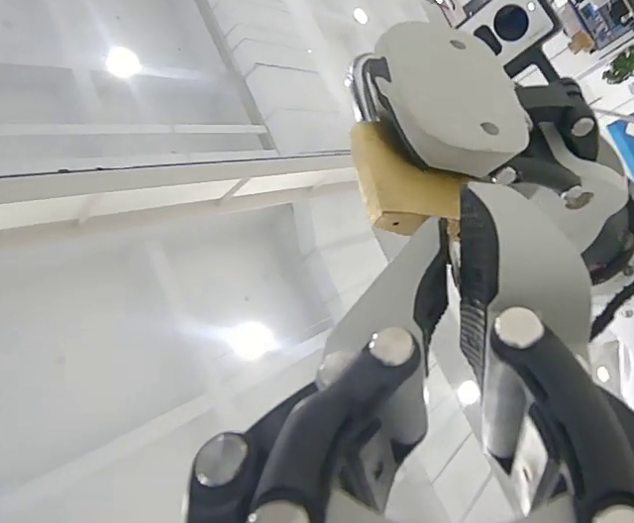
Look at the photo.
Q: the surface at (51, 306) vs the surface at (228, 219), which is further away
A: The surface at (228, 219)
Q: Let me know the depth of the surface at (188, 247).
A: Around 3.80 metres
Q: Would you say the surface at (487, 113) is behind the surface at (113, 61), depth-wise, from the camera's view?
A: Nope
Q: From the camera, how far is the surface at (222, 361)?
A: Around 3.76 metres
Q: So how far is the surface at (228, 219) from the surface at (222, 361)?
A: Around 1.11 metres
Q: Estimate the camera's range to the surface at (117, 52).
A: Around 4.01 metres
